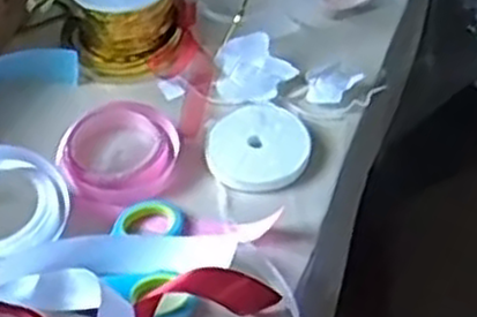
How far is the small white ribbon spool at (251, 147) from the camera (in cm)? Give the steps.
Opposite edges: (204, 149), (312, 149)
Real size ≈ 6.2 cm
Size in the image = 312 − 204 = 108 px
Focal length ≈ 870 px
Distance = focal length × real size / size in the image = 870 × 6.2 / 108 = 49.9 cm
